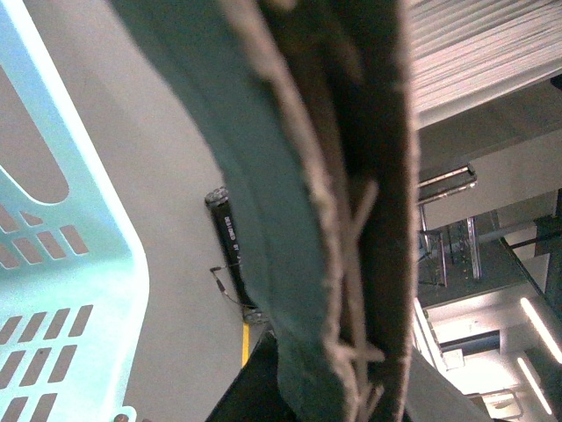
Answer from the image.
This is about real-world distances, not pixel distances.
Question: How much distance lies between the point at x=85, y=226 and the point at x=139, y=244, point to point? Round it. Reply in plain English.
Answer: Somewhere around 3 cm.

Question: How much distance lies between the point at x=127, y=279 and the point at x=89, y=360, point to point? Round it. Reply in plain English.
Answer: Somewhere around 5 cm.

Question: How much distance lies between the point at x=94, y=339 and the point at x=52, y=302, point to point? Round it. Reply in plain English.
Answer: Somewhere around 5 cm.

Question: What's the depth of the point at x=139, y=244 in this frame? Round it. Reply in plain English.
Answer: 24 cm, roughly.

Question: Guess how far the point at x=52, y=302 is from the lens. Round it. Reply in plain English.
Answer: About 23 cm.

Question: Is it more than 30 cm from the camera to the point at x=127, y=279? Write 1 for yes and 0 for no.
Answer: 0

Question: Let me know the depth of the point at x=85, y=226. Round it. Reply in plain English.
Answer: Somewhere near 22 cm.

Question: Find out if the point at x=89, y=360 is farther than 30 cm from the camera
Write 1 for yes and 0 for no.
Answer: 0

